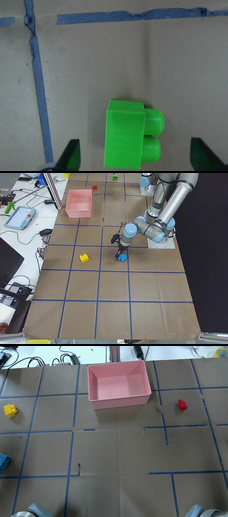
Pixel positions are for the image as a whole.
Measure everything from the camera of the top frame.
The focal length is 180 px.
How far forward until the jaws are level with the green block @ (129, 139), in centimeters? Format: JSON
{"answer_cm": 1.8}
